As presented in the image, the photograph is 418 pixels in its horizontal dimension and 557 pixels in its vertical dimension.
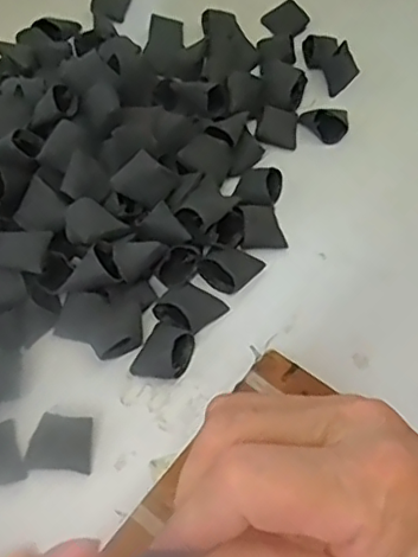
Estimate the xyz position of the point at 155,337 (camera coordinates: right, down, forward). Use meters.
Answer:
(-0.037, 0.041, 0.469)

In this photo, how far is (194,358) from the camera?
0.462m

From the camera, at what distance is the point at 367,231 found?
517mm

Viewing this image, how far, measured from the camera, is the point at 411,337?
1.509ft

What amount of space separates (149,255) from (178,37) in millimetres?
287

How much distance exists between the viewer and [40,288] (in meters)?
0.478

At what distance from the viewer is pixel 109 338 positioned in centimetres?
45.6

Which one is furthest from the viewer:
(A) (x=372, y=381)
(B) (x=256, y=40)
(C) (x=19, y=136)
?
(B) (x=256, y=40)

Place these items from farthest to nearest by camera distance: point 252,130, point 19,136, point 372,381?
point 252,130 → point 19,136 → point 372,381

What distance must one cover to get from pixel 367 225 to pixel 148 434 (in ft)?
0.769

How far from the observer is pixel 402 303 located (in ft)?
1.570

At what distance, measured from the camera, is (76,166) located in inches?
19.47

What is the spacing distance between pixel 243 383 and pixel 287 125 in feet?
0.804

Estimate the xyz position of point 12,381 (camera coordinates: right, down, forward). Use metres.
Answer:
(-0.135, 0.070, 0.460)

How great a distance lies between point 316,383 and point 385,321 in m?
0.076

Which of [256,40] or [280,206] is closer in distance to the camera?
[280,206]

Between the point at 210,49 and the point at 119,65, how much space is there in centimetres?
11.1

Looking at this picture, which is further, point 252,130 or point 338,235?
point 252,130

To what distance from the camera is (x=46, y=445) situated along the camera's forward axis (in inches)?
17.09

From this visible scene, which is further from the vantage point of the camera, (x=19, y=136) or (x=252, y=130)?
(x=252, y=130)

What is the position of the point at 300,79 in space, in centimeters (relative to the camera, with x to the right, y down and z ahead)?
(8.1, -17.5, 58.1)

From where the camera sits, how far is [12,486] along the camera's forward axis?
425mm

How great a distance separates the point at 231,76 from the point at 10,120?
0.183 m
